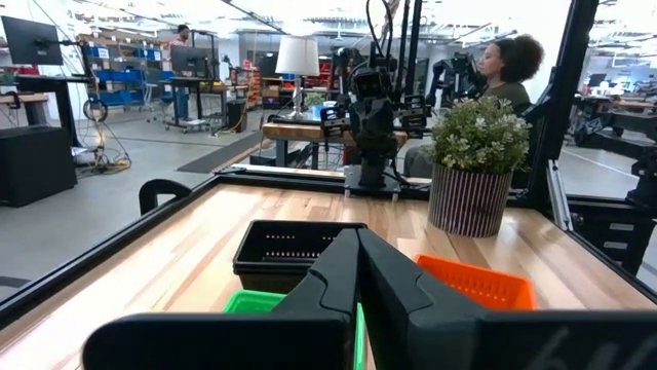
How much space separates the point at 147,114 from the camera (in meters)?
5.408

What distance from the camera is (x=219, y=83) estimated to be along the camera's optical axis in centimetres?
491.0

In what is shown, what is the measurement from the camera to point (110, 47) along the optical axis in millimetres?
4602

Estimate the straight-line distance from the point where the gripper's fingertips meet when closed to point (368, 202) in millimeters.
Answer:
620

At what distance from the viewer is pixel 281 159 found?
6.364 feet

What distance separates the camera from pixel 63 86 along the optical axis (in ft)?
11.362

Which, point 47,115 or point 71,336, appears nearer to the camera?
point 71,336

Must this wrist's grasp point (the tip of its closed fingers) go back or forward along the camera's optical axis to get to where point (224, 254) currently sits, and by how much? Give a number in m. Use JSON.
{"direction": "forward", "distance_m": 0.378}

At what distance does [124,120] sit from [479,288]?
622.7 cm

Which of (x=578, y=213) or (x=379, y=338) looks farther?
(x=578, y=213)

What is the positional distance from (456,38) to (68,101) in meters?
4.522

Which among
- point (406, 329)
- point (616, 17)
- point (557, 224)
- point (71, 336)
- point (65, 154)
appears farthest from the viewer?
point (616, 17)

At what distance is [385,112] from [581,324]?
0.598 meters

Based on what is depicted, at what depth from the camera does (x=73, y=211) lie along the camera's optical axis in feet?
8.513

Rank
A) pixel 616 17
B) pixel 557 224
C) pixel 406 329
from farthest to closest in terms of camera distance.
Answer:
pixel 616 17 → pixel 557 224 → pixel 406 329

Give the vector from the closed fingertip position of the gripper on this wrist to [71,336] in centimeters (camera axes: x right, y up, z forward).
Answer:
(-26.5, -12.7, 21.3)

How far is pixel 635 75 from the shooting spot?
4.378 m

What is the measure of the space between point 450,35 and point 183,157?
12.133 feet

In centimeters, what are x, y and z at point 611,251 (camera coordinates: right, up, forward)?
(61.4, -13.9, 71.9)

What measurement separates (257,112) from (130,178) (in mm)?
2376

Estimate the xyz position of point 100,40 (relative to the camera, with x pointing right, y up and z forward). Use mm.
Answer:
(-3119, 1989, 4443)

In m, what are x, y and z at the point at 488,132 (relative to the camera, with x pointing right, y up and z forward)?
(0.252, 0.089, 0.531)

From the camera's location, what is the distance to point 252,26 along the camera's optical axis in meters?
4.662

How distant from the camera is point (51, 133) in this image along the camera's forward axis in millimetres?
2823

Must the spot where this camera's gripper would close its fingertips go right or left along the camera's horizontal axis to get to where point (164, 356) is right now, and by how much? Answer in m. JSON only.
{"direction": "left", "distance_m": 0.028}

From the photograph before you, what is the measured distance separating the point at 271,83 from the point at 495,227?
478.5 cm

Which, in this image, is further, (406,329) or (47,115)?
(47,115)
